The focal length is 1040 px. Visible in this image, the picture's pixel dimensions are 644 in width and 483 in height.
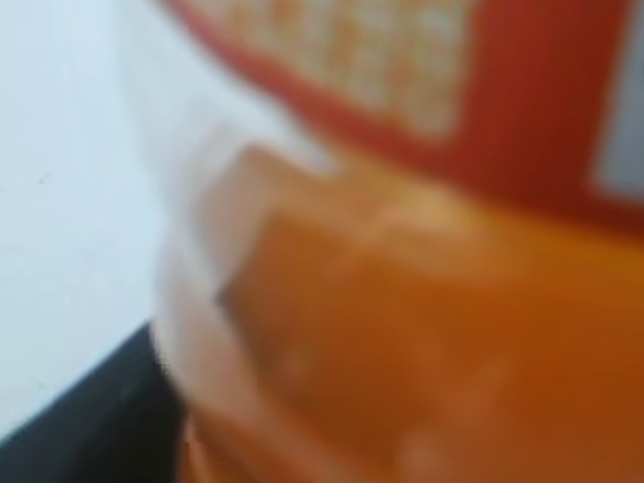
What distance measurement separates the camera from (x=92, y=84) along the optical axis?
219 mm

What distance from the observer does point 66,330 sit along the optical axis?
16.8cm

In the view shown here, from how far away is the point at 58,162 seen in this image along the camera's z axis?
0.199 m

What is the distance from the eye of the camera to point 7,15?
9.30 inches

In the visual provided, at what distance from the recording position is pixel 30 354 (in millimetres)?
165

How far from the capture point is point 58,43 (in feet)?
0.749

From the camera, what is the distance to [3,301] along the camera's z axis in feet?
0.567
